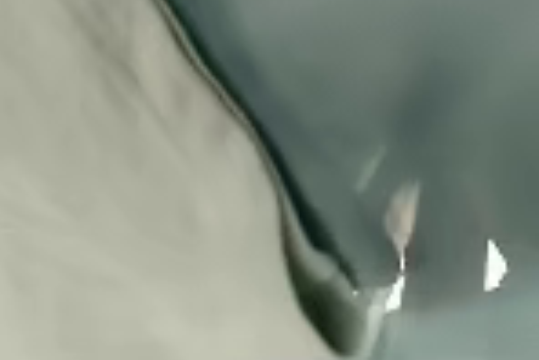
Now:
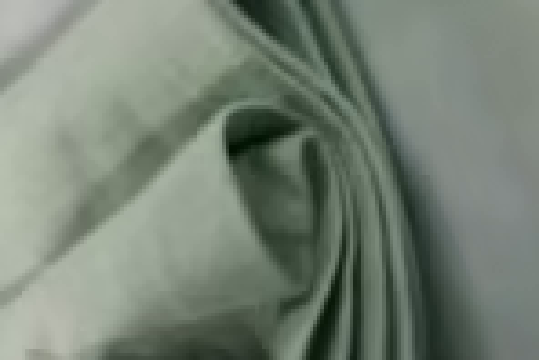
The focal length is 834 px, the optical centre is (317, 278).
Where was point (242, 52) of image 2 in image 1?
out of view
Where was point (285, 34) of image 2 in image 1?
out of view
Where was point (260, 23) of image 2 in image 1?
out of view
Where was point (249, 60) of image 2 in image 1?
out of view
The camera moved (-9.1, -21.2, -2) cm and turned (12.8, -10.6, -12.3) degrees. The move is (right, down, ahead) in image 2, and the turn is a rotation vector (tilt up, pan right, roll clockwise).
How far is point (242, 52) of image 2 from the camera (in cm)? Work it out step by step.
In image 1: out of view, so can't triangulate
Depth by eye ~ 14.1 cm
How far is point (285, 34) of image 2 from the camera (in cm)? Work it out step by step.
In image 1: out of view, so can't triangulate
Depth by eye ~ 14.0 cm
